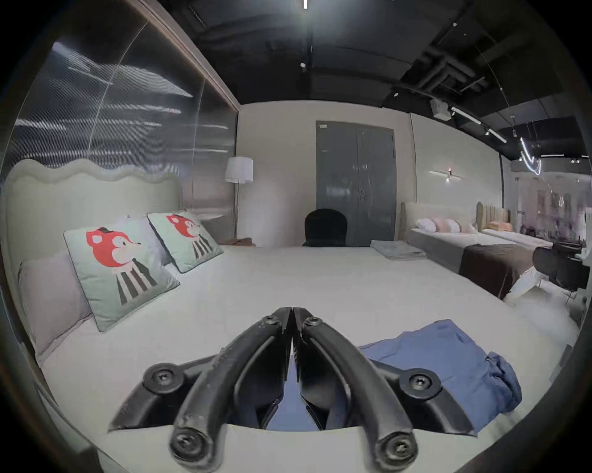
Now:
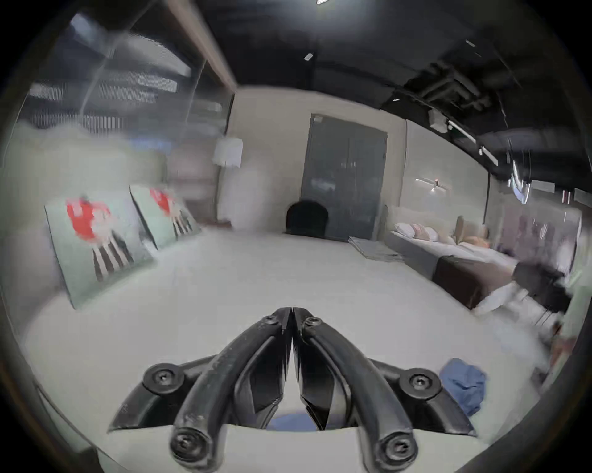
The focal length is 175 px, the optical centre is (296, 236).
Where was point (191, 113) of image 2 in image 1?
[198, 136]
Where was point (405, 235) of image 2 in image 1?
[427, 231]
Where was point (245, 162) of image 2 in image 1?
[258, 179]
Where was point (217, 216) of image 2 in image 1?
[237, 236]
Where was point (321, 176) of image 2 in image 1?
[334, 182]
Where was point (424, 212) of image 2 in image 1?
[443, 205]
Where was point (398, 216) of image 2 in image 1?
[417, 212]
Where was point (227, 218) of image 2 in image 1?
[247, 236]
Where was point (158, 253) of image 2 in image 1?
[181, 276]
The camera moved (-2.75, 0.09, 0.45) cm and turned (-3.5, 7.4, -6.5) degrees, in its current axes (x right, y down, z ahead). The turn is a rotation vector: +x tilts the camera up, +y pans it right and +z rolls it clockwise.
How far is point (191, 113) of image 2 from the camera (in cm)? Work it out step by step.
Same point in image 1: (198, 136)
Lens distortion: too large to triangulate
Depth ≈ 135.7 cm
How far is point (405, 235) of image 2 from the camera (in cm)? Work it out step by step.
Same point in image 1: (427, 231)
Lens distortion: too large to triangulate
Depth ≈ 243.7 cm
